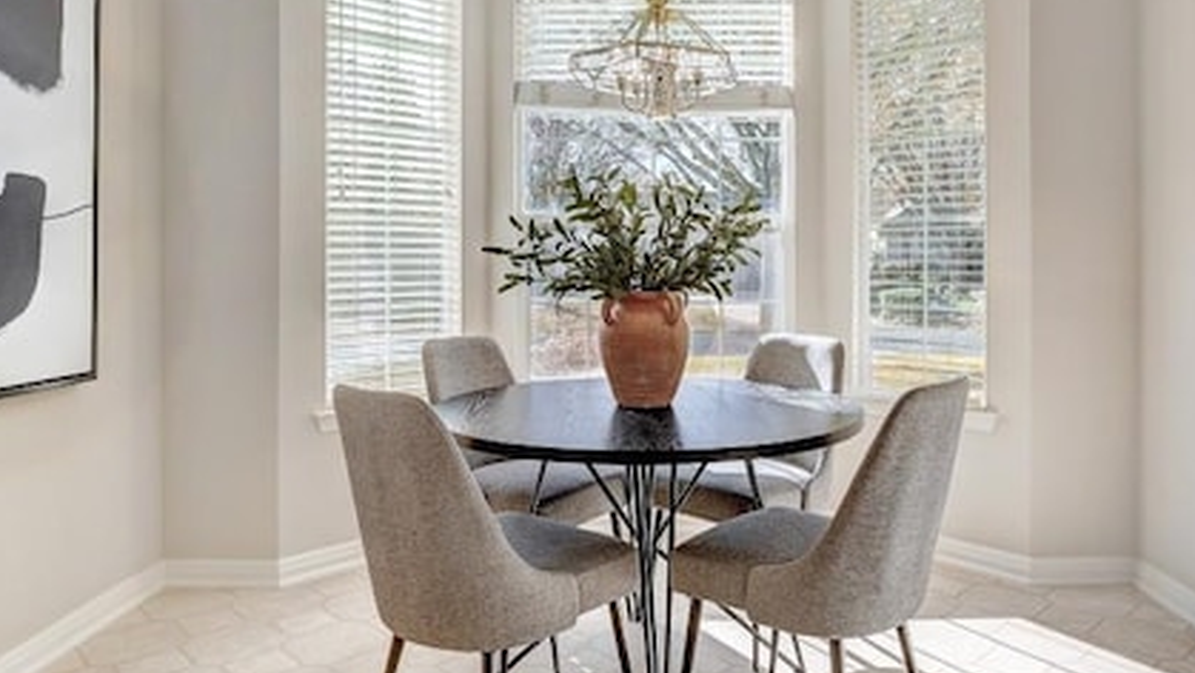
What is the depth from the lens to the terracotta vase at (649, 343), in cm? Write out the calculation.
Edges: (643, 291), (643, 410)
Real span across the line of sight ≈ 31.0 cm
Apparent span = 410 - 291 = 119 px
Focal length ≈ 880 px
Distance from the camera = focal length × real span / apparent span = 880 × 31.0 / 119 = 229.2 cm
